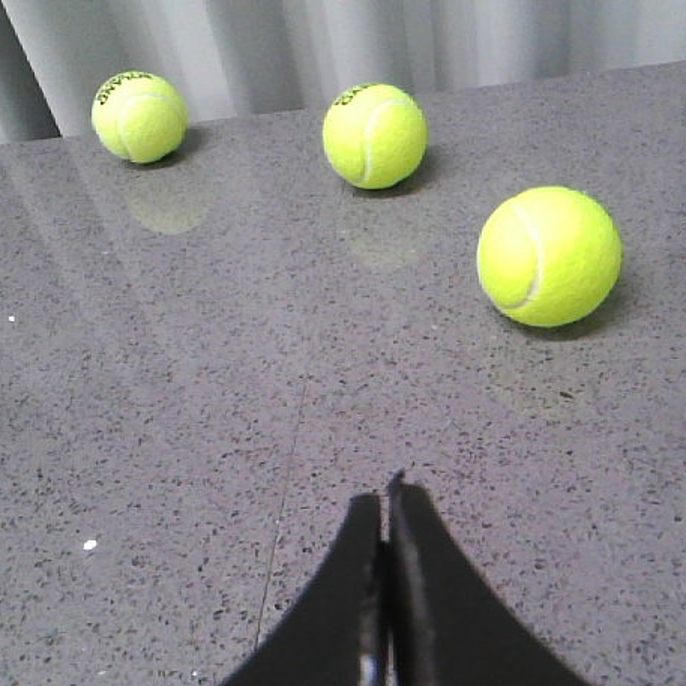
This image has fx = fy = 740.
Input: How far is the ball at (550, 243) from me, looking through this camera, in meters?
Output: 0.331
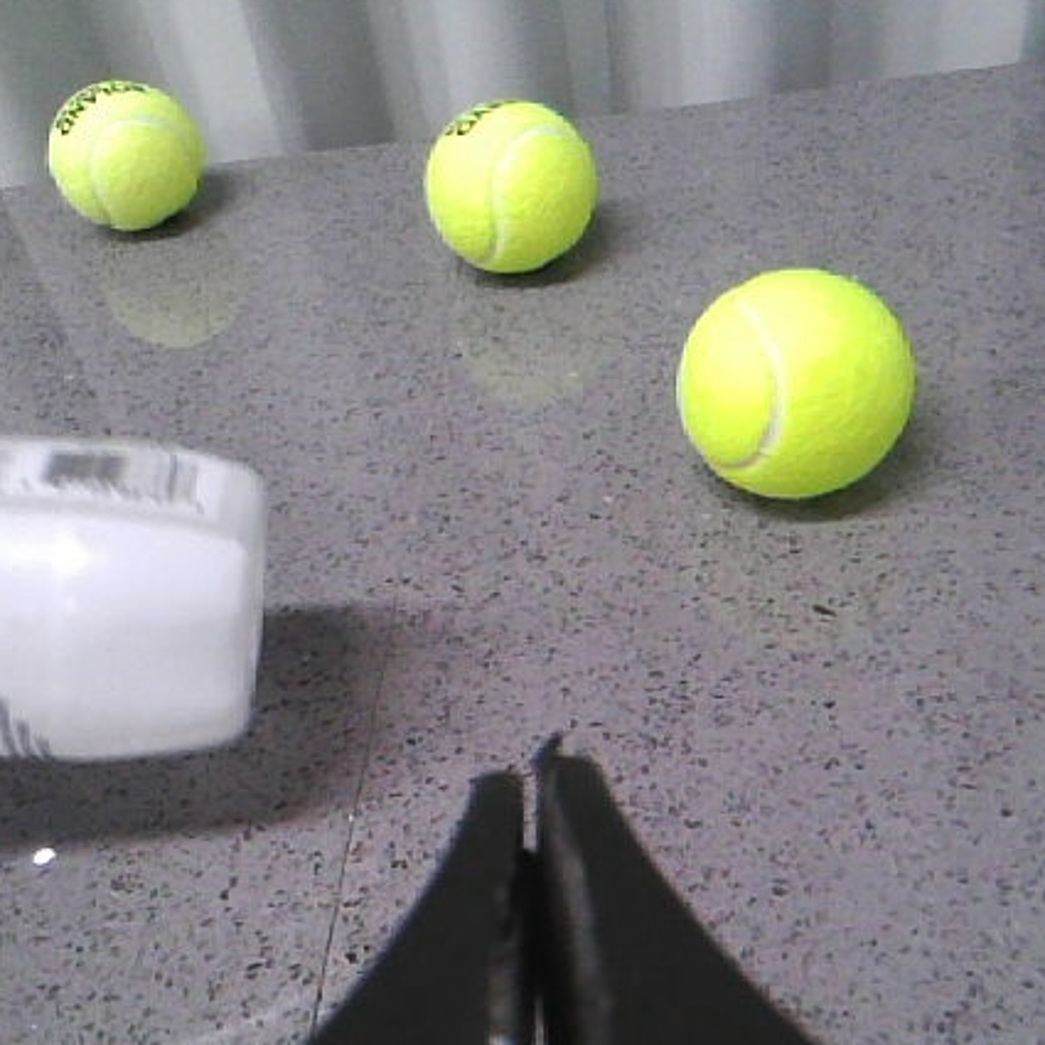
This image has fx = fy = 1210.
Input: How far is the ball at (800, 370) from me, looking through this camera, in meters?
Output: 0.330
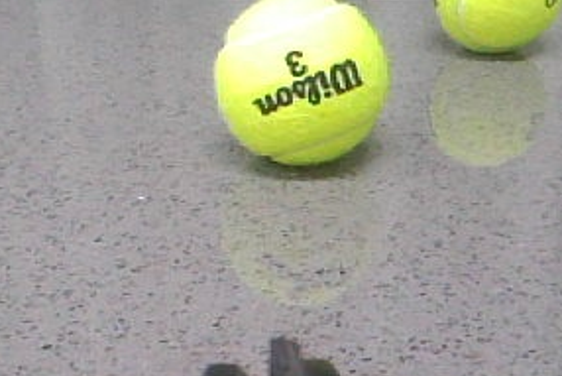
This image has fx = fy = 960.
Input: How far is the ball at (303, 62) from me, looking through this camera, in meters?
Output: 0.349
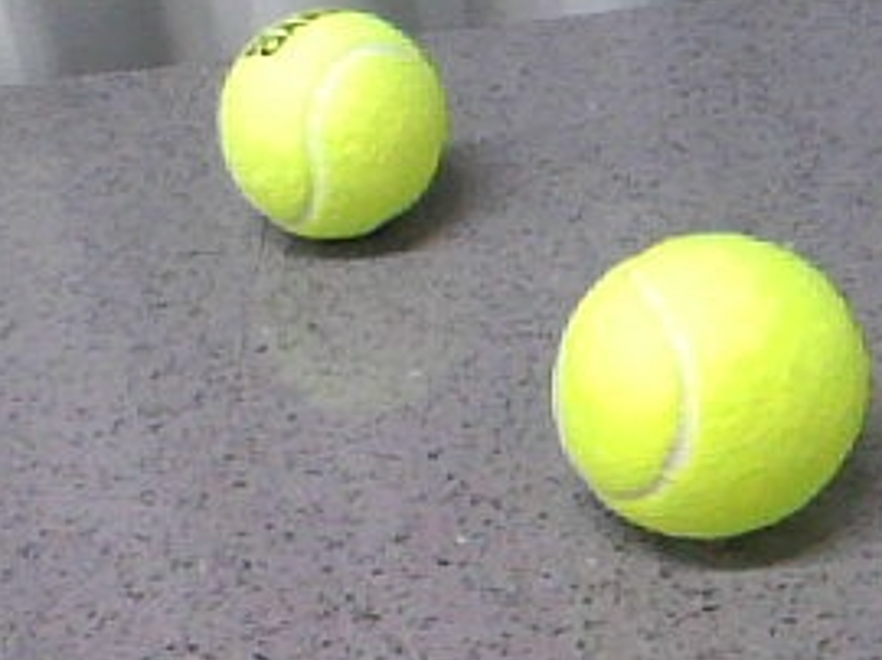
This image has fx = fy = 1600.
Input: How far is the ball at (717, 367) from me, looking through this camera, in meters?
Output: 0.330
